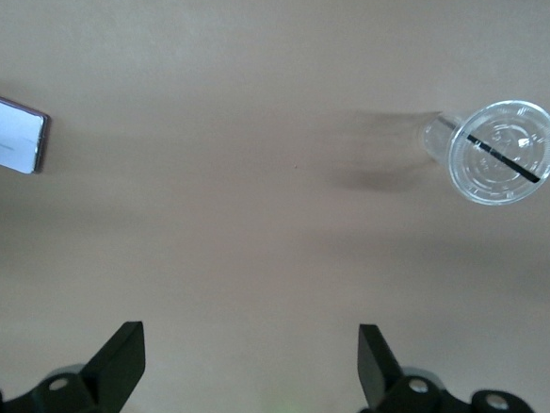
depth of the phone:
19 inches
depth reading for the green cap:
not in this picture
camera-to-surface at <184, 34> distance:
18 inches
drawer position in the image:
drawer not visible
measured depth of the surface at <479, 75>:
17 inches
